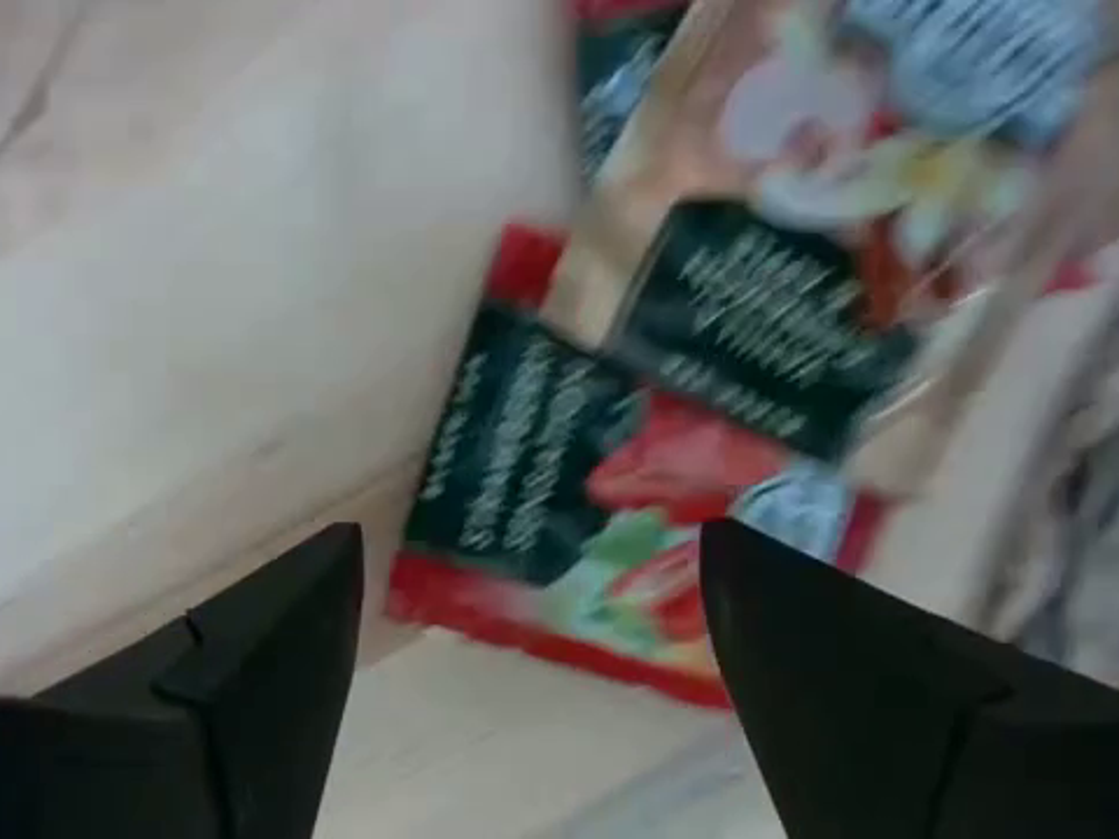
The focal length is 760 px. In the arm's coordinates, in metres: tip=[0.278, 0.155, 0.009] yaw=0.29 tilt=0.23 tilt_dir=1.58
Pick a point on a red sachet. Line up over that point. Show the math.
Red sachet: at (616, 504)
Going straight down, the gripper lands at: (525, 533)
Gap right in the picture: about 0.015 m
Gap up in the picture: about 0.005 m
Picture right, in the arm's axes = (cos(yaw), sin(yaw)) = (cos(0.29), sin(0.29)) = (0.958, 0.286)
Picture up, in the arm's axes = (-sin(yaw), cos(yaw)) = (-0.286, 0.958)
Move = gap right * picture right + gap up * picture up = 0.015 * (0.958, 0.286) + 0.005 * (-0.286, 0.958) = (0.013, 0.009) m
Target = tip + move = (0.278, 0.155) + (0.013, 0.009) = (0.291, 0.164) m
Distance to move = sqrt(0.013^2 + 0.009^2) = 0.016 m
Already lined up (within 0.02 m)? 0.016 < 0.02, so yes
